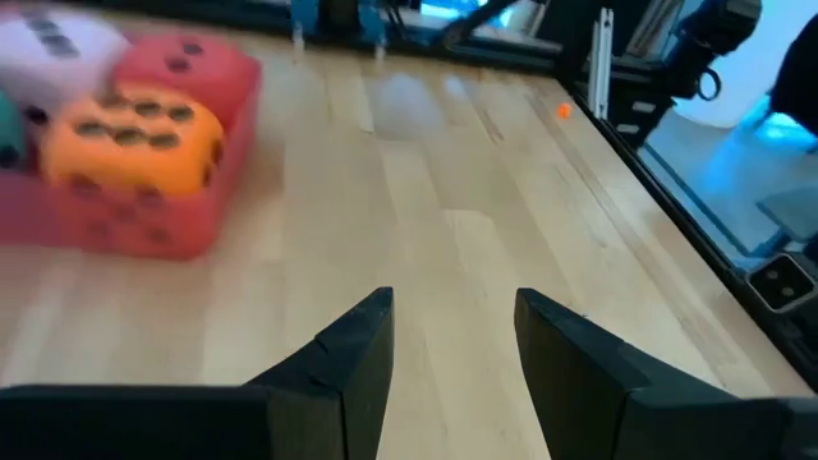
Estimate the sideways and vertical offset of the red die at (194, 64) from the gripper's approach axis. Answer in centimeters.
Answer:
left: 17.2, up: 7.0
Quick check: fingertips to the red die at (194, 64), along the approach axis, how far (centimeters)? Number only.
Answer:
23.0
